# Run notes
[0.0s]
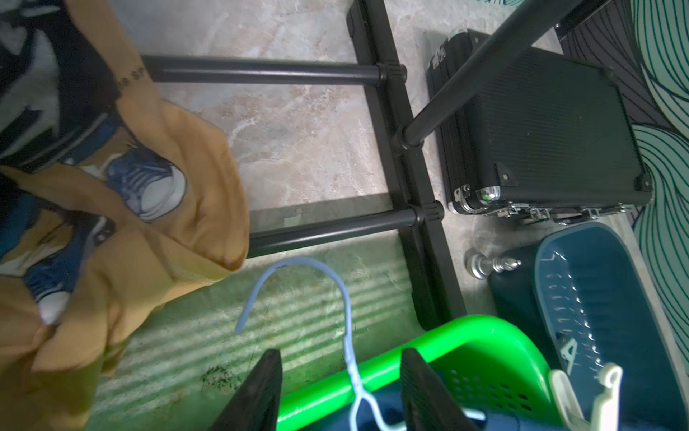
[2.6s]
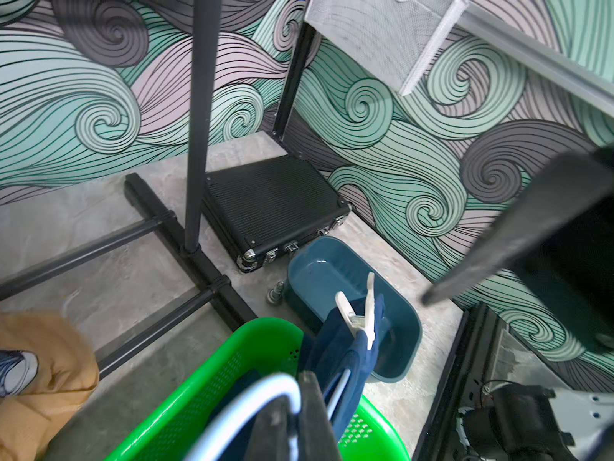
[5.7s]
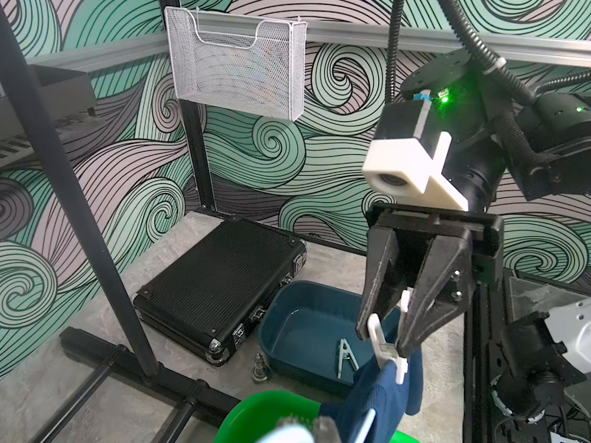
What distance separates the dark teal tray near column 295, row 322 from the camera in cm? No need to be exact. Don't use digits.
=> Fifty-nine centimetres.
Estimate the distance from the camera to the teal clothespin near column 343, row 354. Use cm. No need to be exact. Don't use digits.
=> Fifty-three centimetres.
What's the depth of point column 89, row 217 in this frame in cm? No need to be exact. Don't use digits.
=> Thirty-three centimetres.
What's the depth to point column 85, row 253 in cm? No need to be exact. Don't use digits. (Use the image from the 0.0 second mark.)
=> Sixteen centimetres.
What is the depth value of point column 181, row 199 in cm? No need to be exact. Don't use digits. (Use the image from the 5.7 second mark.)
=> Eighty-six centimetres.
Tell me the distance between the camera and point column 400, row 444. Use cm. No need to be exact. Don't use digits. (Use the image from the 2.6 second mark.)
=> Thirty-one centimetres.
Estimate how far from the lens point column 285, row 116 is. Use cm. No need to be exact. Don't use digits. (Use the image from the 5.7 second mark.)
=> Sixty-three centimetres.
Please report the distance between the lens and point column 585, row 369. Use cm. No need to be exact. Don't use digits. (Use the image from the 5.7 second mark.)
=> Thirty-five centimetres.
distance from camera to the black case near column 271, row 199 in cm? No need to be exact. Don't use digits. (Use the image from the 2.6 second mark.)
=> Fifty-two centimetres.
